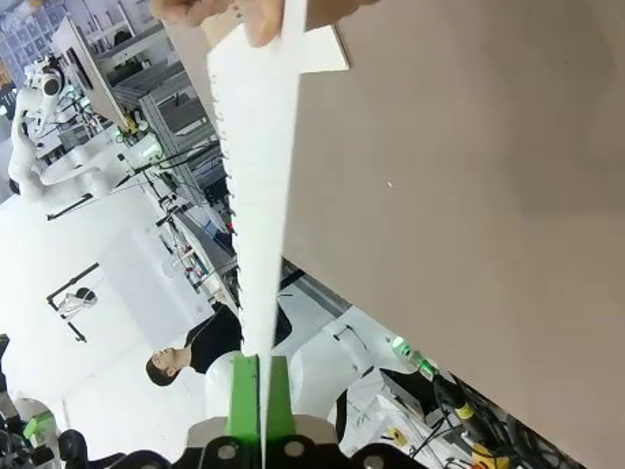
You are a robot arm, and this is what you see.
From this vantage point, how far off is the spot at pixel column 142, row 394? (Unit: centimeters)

about 252.9 cm

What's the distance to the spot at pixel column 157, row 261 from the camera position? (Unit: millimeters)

about 2550 mm

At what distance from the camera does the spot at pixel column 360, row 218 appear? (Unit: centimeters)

about 52.9 cm

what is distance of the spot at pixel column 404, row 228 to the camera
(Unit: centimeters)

about 45.9 cm

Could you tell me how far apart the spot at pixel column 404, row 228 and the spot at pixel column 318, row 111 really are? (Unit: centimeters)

about 13.8 cm

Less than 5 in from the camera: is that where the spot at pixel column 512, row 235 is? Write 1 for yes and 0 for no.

0

